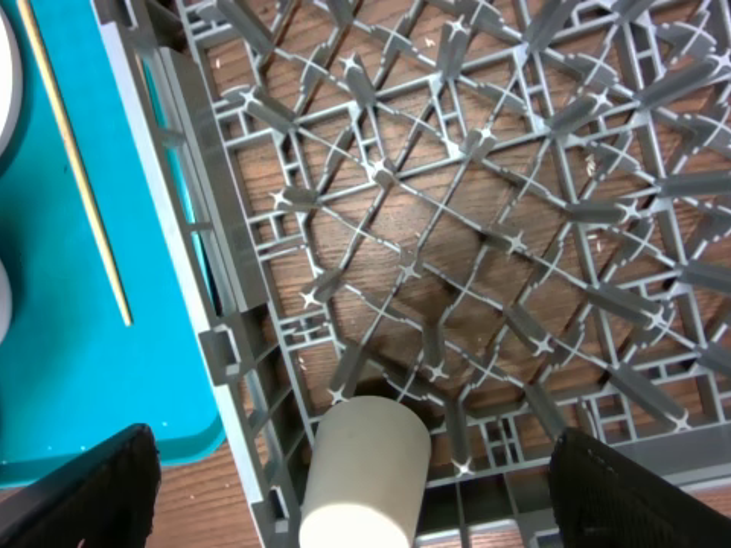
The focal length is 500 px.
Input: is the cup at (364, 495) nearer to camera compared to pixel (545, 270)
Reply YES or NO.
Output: YES
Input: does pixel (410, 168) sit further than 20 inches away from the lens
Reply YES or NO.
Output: NO
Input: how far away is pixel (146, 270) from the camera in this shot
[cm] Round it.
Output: The z-distance from the camera to pixel (146, 270) is 35 centimeters.
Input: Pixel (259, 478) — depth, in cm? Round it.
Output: From the viewpoint of this photo, pixel (259, 478) is 26 centimeters away.
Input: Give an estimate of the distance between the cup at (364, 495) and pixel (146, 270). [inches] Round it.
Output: The direct distance between the cup at (364, 495) and pixel (146, 270) works out to 9 inches.
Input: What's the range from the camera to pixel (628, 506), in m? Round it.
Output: Measured from the camera, pixel (628, 506) is 0.07 meters away.
